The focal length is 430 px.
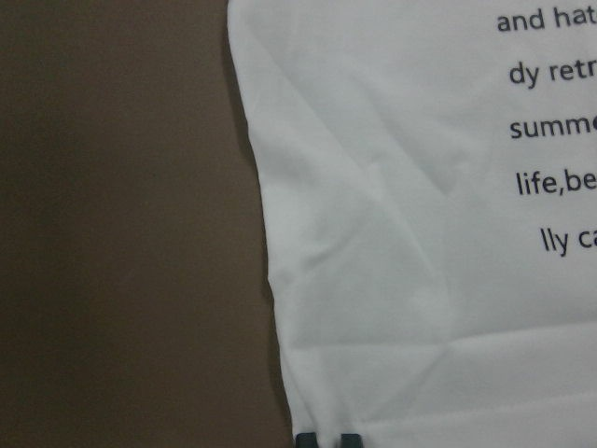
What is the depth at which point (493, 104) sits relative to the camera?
171mm

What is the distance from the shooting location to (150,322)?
0.156 meters

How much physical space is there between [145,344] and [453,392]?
113 millimetres

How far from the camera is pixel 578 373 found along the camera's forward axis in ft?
0.531

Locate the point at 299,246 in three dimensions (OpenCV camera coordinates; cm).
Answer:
(0.0, 0.7, 15.9)

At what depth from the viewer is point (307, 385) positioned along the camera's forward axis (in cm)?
15.6

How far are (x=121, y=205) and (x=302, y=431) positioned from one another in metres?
0.105

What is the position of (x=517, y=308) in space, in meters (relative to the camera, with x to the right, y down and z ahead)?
(0.082, 0.031, 0.163)

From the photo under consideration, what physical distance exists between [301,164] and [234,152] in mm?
26

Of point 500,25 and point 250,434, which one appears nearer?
point 250,434

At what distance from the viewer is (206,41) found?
0.168 meters

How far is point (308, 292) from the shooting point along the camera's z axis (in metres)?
0.158

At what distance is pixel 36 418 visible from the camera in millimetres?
150

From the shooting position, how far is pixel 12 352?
5.98 inches

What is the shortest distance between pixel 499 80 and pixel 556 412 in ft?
0.420

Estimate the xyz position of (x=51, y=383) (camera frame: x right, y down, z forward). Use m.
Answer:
(-0.087, 0.055, 0.151)

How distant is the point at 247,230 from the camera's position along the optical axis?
161mm

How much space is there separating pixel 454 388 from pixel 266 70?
13.8cm
